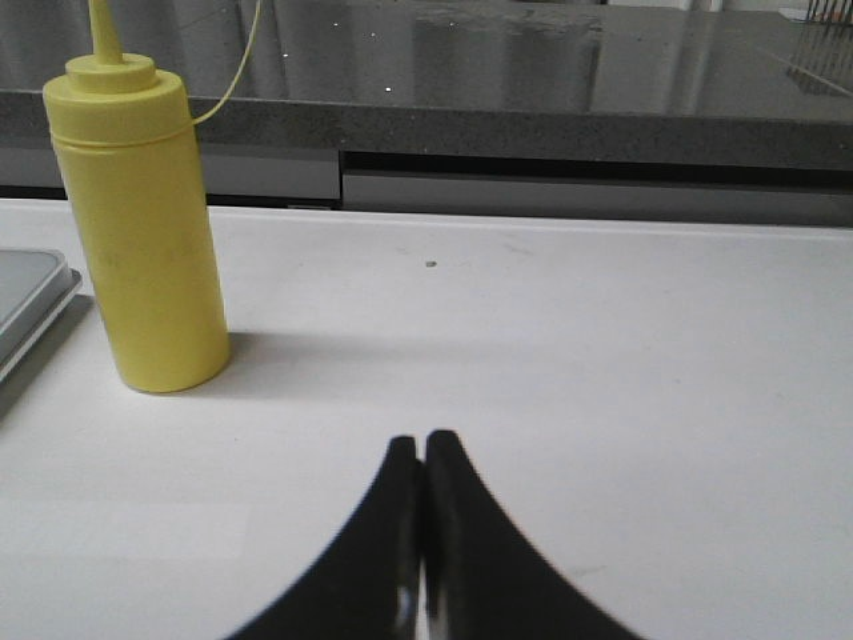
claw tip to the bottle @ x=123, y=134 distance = 24.0 cm
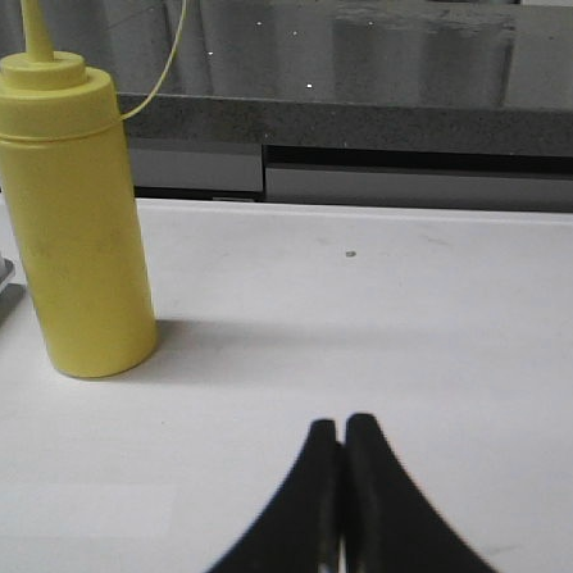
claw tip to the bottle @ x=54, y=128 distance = 24.0 cm
